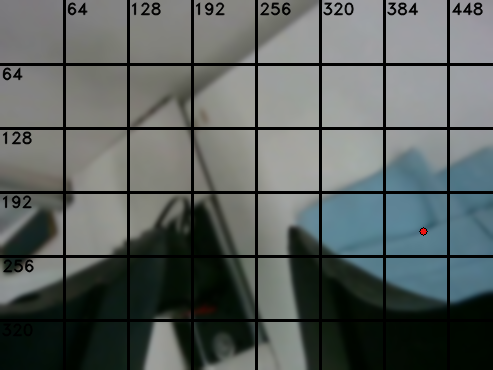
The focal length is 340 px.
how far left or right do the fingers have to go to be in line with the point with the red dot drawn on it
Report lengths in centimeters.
19 cm right
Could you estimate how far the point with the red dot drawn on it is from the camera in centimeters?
33 cm
